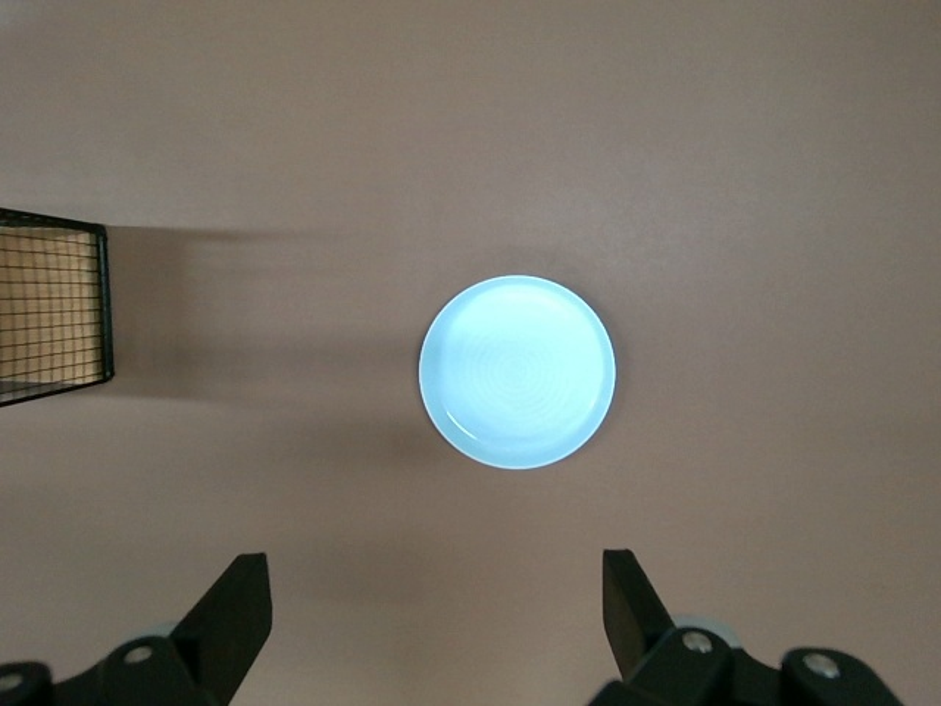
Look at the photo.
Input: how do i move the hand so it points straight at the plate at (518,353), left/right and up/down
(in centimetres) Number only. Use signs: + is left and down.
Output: -5.7, -1.6
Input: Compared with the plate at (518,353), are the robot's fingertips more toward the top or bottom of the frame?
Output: bottom
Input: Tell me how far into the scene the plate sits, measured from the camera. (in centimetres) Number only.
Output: 54.8
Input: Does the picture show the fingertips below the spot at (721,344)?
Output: yes
